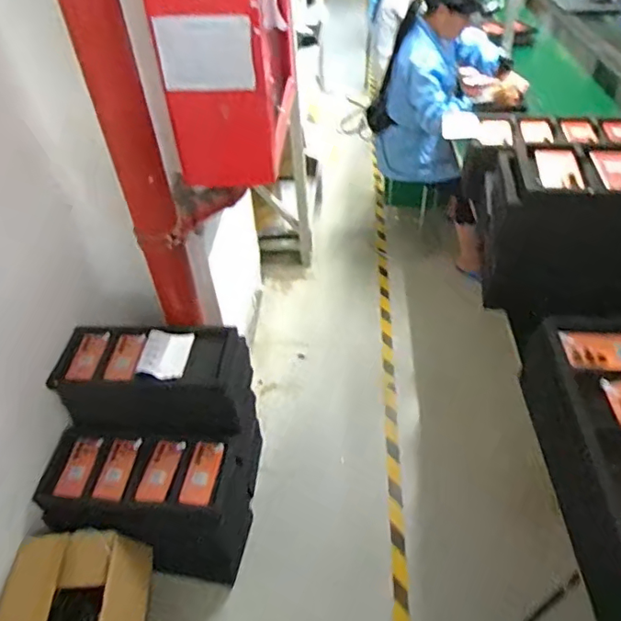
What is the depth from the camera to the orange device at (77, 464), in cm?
138.5
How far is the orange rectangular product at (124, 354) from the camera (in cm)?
148.4
